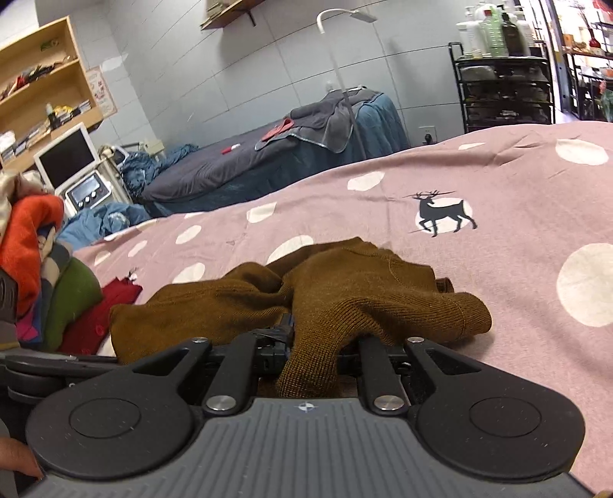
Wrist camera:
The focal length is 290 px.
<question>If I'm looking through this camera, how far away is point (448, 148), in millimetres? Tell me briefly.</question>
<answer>Approximately 390 millimetres.</answer>
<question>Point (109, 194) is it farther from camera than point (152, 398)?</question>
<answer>Yes.</answer>
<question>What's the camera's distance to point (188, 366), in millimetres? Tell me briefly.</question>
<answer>Looks like 70 millimetres.</answer>
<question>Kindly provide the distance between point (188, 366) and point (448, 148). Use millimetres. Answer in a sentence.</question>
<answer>I'd say 453 millimetres.</answer>
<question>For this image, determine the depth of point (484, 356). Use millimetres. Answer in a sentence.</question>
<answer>Point (484, 356) sits about 157 millimetres away.</answer>
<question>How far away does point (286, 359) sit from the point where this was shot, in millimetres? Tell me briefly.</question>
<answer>Around 91 millimetres.</answer>
